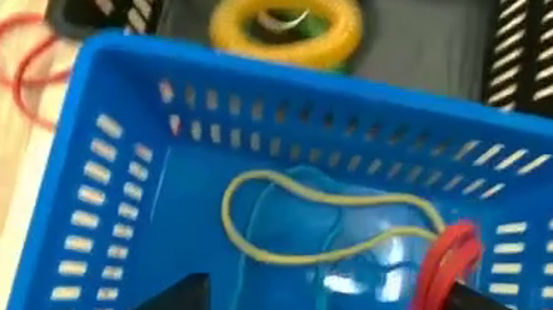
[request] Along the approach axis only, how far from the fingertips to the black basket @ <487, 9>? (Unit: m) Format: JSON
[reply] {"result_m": 0.109}
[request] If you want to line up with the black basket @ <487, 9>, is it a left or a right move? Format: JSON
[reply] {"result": "right"}
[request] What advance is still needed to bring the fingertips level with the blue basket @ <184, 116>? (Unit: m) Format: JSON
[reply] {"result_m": 0.061}
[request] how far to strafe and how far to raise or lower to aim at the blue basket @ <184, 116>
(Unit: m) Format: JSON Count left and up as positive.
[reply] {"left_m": 0.038, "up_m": 0.029}
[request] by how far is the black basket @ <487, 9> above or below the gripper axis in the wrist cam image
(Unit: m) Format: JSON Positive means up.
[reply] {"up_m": 0.063}
